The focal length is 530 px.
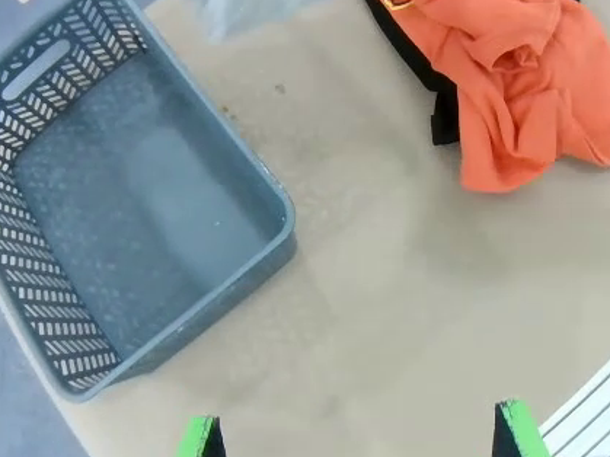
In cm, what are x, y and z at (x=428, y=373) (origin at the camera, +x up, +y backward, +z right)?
(-12.9, -44.7, 10.9)

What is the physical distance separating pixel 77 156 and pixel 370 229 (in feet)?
1.02

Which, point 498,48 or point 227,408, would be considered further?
point 227,408

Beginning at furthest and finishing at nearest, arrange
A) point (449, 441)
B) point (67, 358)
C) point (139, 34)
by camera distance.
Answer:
point (139, 34) > point (449, 441) > point (67, 358)

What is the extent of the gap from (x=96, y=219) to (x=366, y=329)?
284 millimetres

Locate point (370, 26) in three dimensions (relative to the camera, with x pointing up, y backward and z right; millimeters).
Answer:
(209, -515, 64)

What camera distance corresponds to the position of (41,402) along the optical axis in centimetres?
136.5

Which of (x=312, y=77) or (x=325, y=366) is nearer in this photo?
(x=325, y=366)

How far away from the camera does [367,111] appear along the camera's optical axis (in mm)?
498

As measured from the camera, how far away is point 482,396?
1.438ft

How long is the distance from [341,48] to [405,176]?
0.490ft

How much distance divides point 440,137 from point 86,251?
35.8 centimetres

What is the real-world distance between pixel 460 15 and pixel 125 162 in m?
0.35

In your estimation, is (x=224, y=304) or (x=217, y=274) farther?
(x=217, y=274)

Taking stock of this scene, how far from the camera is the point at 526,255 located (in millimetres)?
458

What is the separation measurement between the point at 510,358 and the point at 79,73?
50.7 cm

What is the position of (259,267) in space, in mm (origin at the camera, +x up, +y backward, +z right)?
(-28, -387, -33)

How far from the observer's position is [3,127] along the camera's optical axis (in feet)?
1.56

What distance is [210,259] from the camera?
0.48m

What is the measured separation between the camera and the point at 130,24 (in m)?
0.48

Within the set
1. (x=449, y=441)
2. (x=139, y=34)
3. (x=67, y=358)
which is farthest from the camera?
(x=139, y=34)

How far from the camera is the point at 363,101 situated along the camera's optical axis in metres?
0.50

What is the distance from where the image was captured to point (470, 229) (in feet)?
1.53
